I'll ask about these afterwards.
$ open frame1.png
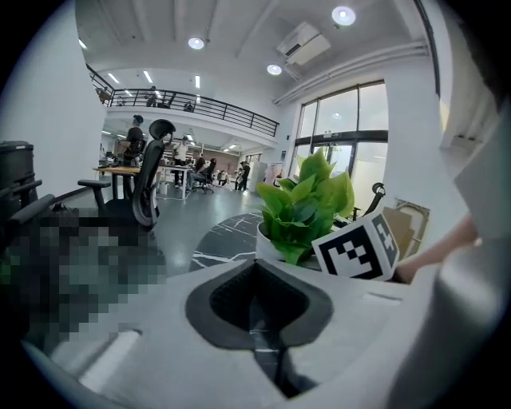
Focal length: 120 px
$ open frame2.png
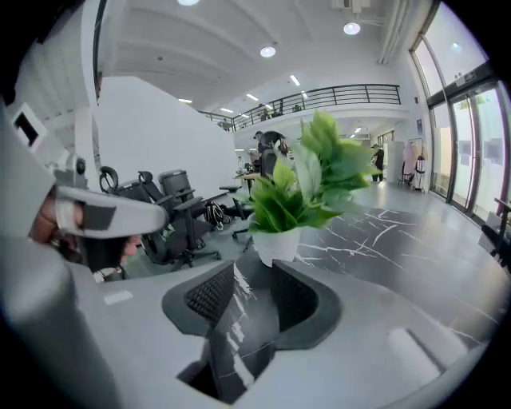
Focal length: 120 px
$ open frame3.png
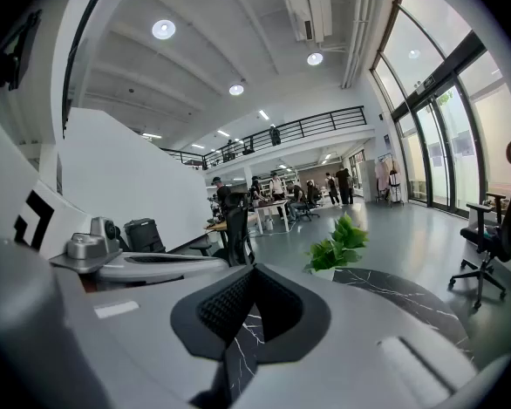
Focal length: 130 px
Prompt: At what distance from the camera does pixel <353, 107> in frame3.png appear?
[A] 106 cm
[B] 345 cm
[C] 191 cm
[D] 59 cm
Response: [B] 345 cm

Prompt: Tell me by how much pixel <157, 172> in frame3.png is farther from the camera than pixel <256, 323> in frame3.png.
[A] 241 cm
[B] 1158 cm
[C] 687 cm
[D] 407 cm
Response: [A] 241 cm

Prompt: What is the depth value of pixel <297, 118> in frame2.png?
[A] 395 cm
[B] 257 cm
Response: [A] 395 cm

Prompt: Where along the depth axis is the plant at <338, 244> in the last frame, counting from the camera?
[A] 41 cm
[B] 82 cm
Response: [A] 41 cm

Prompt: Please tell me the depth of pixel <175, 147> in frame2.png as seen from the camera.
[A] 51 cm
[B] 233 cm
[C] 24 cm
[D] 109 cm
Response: [B] 233 cm

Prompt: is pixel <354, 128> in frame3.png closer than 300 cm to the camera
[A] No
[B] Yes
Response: [A] No

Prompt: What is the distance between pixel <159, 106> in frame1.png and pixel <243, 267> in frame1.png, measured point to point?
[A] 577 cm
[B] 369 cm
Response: [A] 577 cm

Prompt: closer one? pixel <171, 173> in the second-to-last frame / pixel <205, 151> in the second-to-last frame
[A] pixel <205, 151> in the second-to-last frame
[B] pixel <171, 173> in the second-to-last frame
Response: [B] pixel <171, 173> in the second-to-last frame

